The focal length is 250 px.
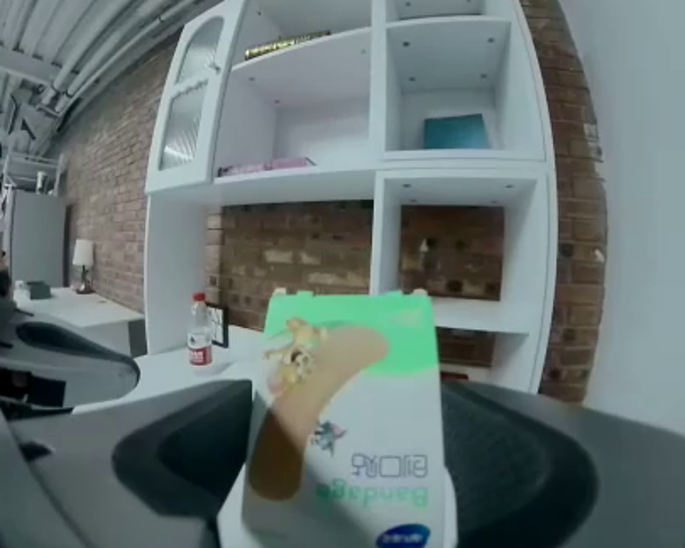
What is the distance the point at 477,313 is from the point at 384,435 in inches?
17.24

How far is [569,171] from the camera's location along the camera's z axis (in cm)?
55.2

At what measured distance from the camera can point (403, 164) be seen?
1.338ft

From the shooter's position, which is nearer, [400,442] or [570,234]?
[400,442]

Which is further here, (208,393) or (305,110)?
(305,110)

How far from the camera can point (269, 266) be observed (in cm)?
88.1

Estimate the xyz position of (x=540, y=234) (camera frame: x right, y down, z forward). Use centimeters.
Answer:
(31.6, -6.0, 34.5)

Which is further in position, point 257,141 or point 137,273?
point 137,273

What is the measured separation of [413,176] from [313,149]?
1.448 feet

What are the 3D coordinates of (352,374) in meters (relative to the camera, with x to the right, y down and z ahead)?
(0.004, 0.035, 0.087)

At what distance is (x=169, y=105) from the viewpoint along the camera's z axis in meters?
0.599

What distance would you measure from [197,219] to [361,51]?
2.456 feet

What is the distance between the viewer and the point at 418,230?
0.701 metres

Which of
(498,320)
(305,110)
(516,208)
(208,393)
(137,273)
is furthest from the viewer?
(137,273)

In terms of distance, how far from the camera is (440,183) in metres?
0.427

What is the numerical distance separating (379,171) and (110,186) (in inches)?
75.14

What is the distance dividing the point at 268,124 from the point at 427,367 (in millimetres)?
859

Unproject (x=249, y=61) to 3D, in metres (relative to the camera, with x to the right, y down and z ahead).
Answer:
(-0.238, -0.538, 0.506)

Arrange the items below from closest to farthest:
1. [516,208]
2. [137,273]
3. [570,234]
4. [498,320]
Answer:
[498,320]
[516,208]
[570,234]
[137,273]

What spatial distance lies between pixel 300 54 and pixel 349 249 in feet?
1.803

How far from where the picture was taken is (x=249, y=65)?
511mm

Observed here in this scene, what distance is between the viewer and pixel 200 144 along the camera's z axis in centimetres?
54.6

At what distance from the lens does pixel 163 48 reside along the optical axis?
3.720ft
